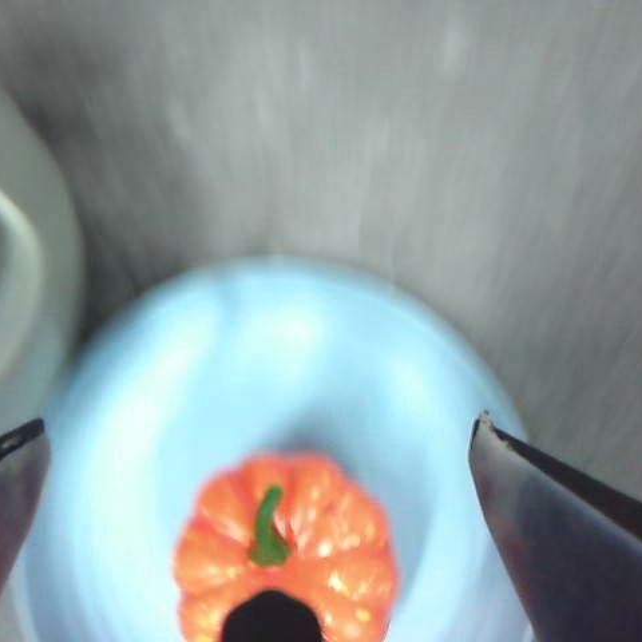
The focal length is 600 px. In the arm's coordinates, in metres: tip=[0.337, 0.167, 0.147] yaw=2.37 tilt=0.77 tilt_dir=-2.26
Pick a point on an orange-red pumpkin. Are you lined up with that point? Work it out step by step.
Orange-red pumpkin: at (284, 549)
Where the gripper would land if lowered vertically: (277, 483)
Error right in the image ≈ 0.002 m
Error up in the image ≈ -0.021 m
Image right, in the arm's axes = (cos(yaw), sin(yaw)) = (cos(2.37), sin(2.37)) = (-0.717, 0.697)
Image up, in the arm's axes = (-sin(yaw), cos(yaw)) = (-0.697, -0.717)
Move = error right · image right + error up · image up = 0.002 · (-0.717, 0.697) + (-0.021) · (-0.697, -0.717) = (0.013, 0.016) m
Goal = tip + move = (0.337, 0.167) + (0.013, 0.016) = (0.350, 0.183) m
Length of the move = √(0.013² + 0.016²) = 0.021 m
Lined up (within 0.02 m)? 0.021 ≥ 0.02, so no
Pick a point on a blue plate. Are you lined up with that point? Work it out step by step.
Blue plate: at (226, 361)
Where the gripper would land if lowered vertically: (277, 483)
Error right in the image ≈ -0.025 m
Error up in the image ≈ 0.060 m
Image right, in the arm's axes = (cos(yaw), sin(yaw)) = (cos(2.37), sin(2.37)) = (-0.717, 0.697)
Image up, in the arm's axes = (-sin(yaw), cos(yaw)) = (-0.697, -0.717)
Move = error right · image right + error up · image up = -0.025 · (-0.717, 0.697) + 0.060 · (-0.697, -0.717) = (-0.024, -0.060) m
Goal = tip + move = (0.337, 0.167) + (-0.024, -0.060) = (0.313, 0.107) m
Length of the move = √((-0.024)² + (-0.060)²) = 0.065 m
Lined up (within 0.02 m)? 0.065 ≥ 0.02, so no
